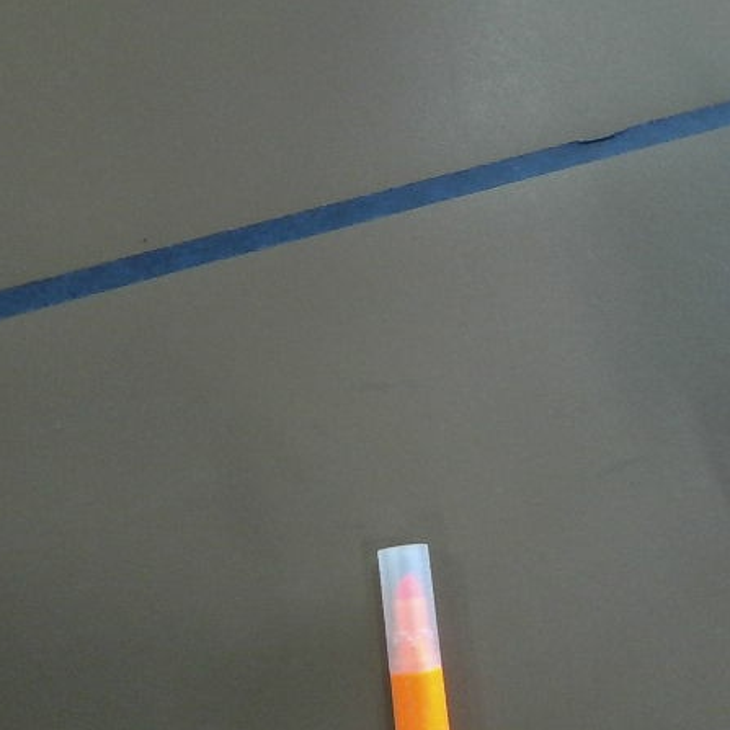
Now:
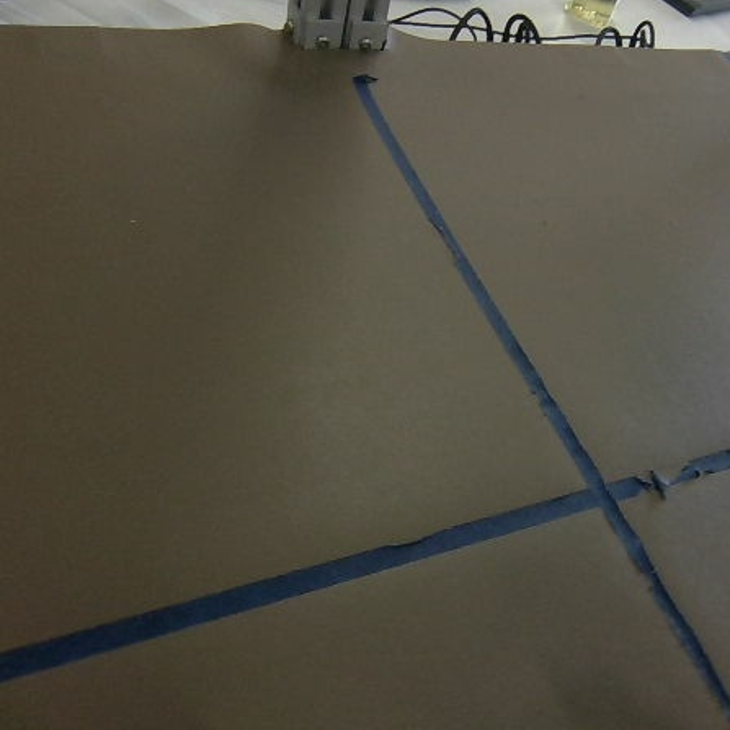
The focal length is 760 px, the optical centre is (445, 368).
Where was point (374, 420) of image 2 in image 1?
[556, 1]
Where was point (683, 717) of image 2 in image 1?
out of view
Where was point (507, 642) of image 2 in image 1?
[704, 243]
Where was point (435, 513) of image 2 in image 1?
[627, 107]
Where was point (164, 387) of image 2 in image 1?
out of view
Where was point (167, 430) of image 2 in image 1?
[327, 15]
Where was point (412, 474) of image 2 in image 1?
[600, 63]
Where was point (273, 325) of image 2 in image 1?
out of view
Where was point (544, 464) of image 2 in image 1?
out of view
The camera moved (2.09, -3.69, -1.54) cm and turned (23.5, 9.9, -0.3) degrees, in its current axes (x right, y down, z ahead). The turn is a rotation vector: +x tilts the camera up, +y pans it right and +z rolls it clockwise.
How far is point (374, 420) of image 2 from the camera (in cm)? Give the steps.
Same point in image 1: (556, 1)
Lens distortion: small
Without the rotation = (556, 1) rotated by (-23.5, -9.9, 0.3) degrees = (419, 340)
Parallax in y = 340 − 420 = -80 px
Pixels from centre = 340 − 368 = -28 px
Depth = (focal length × move down − pixels from centre × move ahead) ÷ parallax = (760 × (-3.69) − (-28) × (-1.54)) ÷ (-80) = (-2804.4 − 43.12) ÷ (-80) = -2847.52 ÷ (-80) = 35.6 cm
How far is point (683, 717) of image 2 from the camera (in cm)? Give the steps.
Same point in image 1: out of view, so can't triangulate
Depth by eye ≈ 30.3 cm
